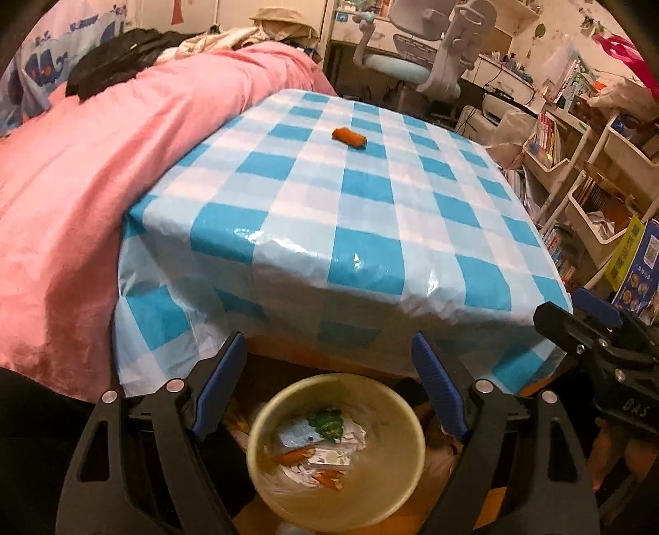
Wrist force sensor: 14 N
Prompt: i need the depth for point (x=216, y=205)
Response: 19.7cm

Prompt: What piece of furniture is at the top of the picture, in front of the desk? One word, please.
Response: Chair

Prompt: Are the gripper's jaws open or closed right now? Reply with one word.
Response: Open

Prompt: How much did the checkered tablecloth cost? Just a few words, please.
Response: Can't tell from the photo

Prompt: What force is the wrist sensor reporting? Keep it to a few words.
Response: 14 N

